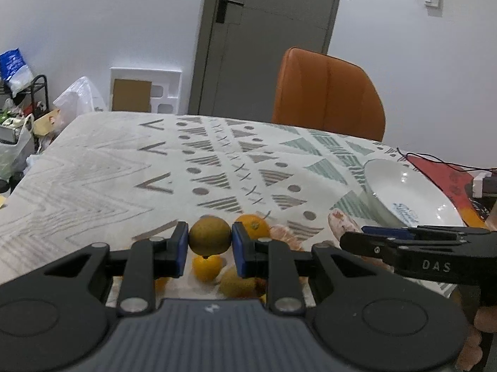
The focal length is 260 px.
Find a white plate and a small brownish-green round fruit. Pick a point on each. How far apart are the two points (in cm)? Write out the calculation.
White plate: pixel (401, 195), depth ~ 36.3 cm
Small brownish-green round fruit: pixel (209, 235), depth ~ 13.5 cm
Difference across the image ~ 32.6 cm
Depth difference = 36.3 - 13.5 = 22.8 cm
Straight-line distance = sqrt(difference across the image**2 + depth difference**2) = sqrt(32.6**2 + 22.8**2) = 39.8 cm
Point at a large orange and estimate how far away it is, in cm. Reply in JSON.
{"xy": [254, 224], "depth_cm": 22.7}
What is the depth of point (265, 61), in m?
1.607
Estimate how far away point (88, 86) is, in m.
1.391
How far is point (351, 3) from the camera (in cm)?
127.3
